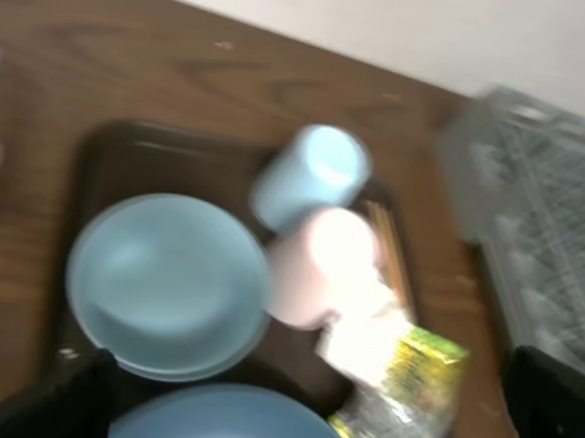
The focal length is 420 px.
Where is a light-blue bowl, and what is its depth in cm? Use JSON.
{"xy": [169, 285], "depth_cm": 29.6}
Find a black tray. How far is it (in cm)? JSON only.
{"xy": [143, 158], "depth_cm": 34.2}
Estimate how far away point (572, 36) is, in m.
0.572
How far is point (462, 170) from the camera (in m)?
0.493
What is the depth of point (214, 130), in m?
0.390
